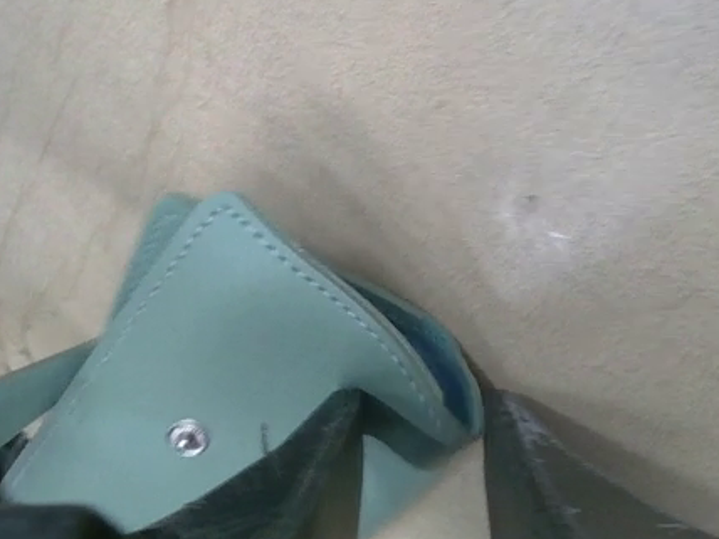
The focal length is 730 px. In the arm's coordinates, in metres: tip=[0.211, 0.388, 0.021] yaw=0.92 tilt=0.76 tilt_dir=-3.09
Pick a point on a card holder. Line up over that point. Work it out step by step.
Card holder: at (215, 356)
Where the gripper would land: (425, 411)
Gap right in the picture ≈ -0.035 m
Gap up in the picture ≈ 0.012 m
Picture right, in the arm's axes = (cos(yaw), sin(yaw)) = (cos(0.92), sin(0.92)) = (0.606, 0.796)
Picture up, in the arm's axes = (-sin(yaw), cos(yaw)) = (-0.796, 0.606)
Move = gap right * picture right + gap up * picture up = -0.035 * (0.606, 0.796) + 0.012 * (-0.796, 0.606) = (-0.031, -0.021) m
Goal = tip + move = (0.211, 0.388) + (-0.031, -0.021) = (0.180, 0.367) m
Distance to move = sqrt((-0.031)^2 + (-0.021)^2) = 0.037 m
Lined up already (within 0.02 m)? 0.037 >= 0.02, so no
